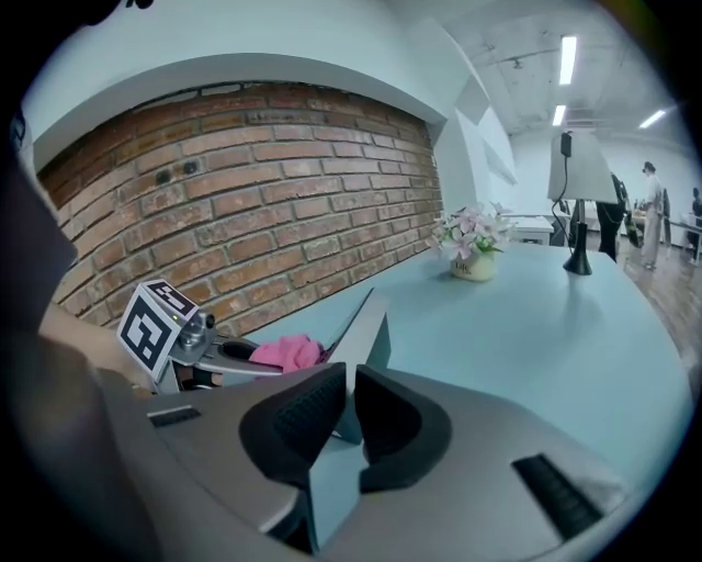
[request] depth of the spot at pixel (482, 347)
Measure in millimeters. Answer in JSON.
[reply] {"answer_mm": 193}
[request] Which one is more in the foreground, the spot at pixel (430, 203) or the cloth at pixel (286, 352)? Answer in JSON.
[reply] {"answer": "cloth at pixel (286, 352)"}
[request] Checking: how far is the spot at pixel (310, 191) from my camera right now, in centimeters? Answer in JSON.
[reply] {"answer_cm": 42.6}
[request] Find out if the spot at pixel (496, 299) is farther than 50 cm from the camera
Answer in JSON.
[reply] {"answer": false}
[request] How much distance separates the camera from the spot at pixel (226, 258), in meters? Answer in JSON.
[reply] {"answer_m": 0.336}
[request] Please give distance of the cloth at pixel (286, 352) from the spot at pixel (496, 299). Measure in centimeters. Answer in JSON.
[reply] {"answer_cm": 39.3}
